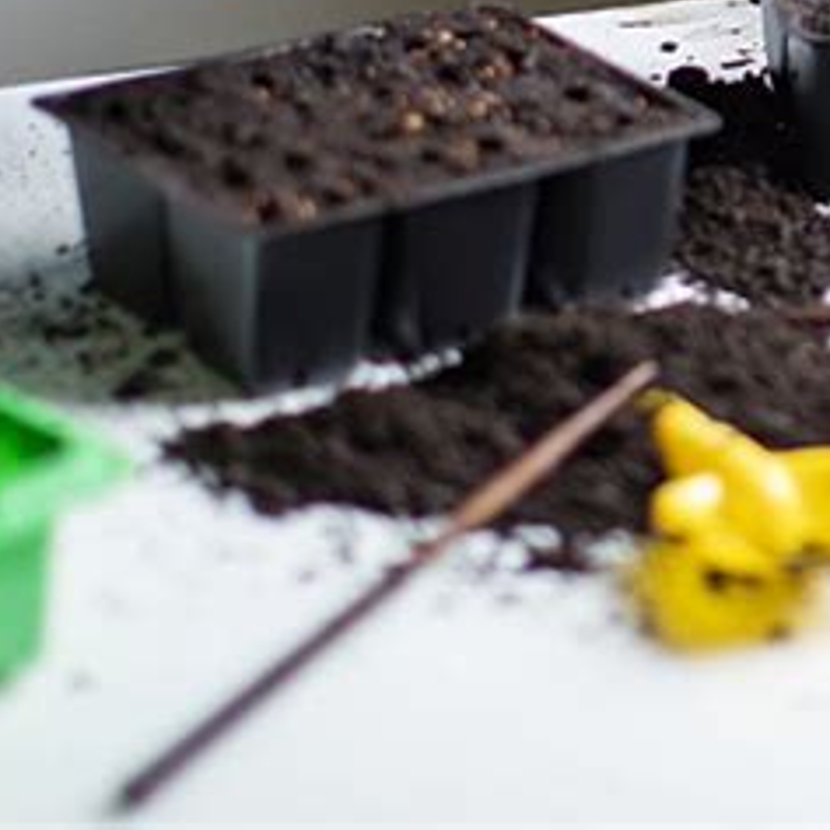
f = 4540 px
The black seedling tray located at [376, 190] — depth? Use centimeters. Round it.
122 centimeters
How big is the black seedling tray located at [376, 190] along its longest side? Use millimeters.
176 millimeters
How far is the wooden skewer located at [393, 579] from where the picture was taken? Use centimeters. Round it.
114 centimeters
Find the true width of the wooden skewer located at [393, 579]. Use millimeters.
5 millimeters
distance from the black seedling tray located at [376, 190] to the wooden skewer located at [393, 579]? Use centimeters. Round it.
12 centimeters
